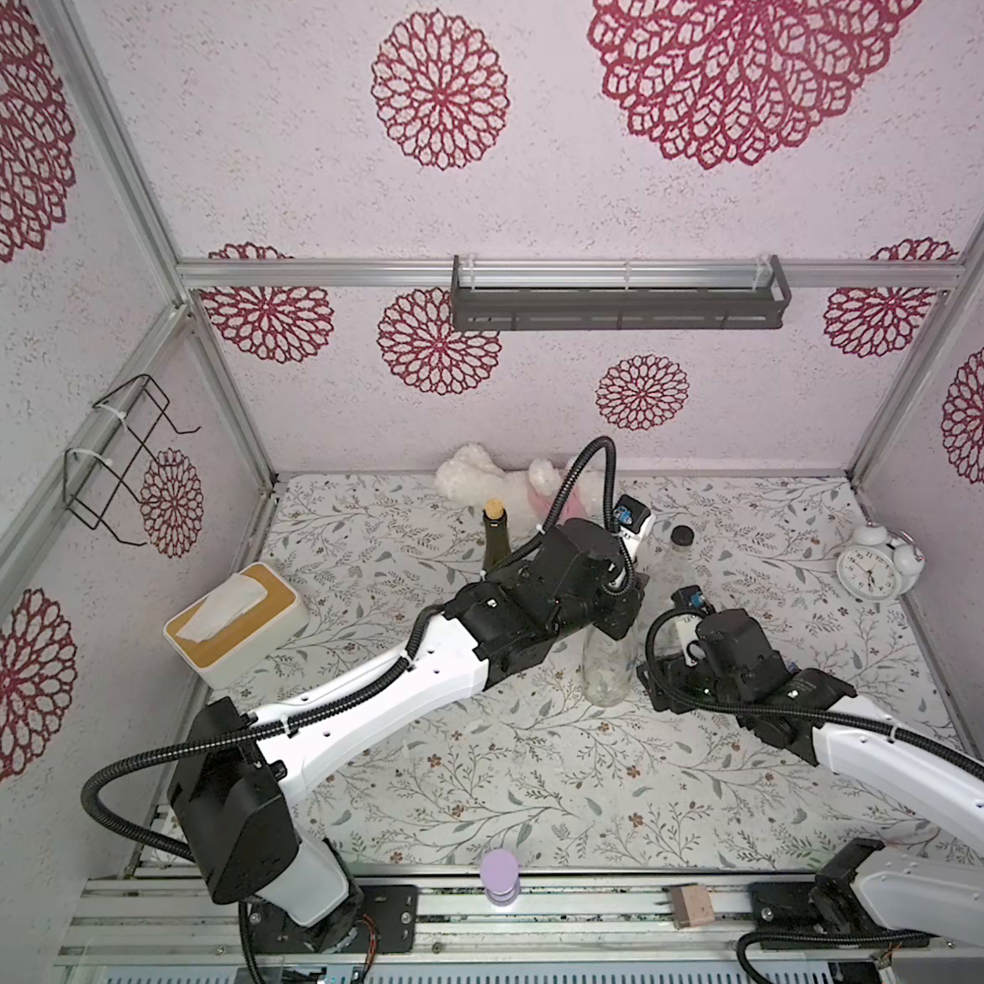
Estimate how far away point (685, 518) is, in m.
1.18
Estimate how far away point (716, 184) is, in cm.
86.9
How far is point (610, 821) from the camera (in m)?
0.83
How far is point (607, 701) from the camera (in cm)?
92.8
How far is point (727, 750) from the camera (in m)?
0.89
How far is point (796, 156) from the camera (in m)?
0.84
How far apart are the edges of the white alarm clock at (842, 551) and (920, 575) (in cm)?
11.4
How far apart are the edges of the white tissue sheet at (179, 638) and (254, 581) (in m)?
0.13
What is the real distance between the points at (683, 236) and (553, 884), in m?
0.91
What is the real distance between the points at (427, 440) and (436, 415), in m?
0.06
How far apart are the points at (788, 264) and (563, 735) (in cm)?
77.3
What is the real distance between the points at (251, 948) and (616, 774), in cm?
48.5
